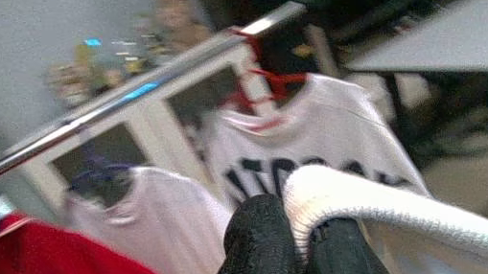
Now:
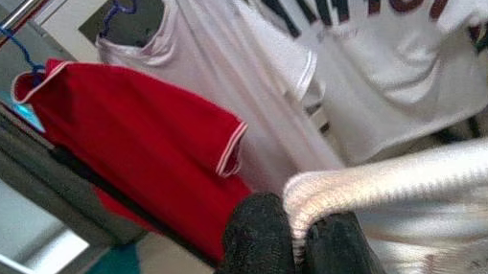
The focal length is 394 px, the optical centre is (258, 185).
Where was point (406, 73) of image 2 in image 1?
hidden
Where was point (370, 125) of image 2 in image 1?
out of view
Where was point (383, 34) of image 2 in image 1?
hidden
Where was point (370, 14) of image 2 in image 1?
hidden
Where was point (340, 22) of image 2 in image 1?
hidden
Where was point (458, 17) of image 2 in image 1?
hidden
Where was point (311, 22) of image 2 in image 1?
hidden
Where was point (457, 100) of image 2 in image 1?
out of view
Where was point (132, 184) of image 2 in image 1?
out of view
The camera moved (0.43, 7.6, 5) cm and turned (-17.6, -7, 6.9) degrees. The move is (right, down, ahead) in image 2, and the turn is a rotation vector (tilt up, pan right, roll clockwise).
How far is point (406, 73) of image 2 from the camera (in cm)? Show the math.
In image 1: hidden, so can't triangulate
Depth ≈ 72.8 cm
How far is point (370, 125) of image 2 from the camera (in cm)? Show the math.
In image 1: out of view, so can't triangulate
Depth ≈ 83.9 cm
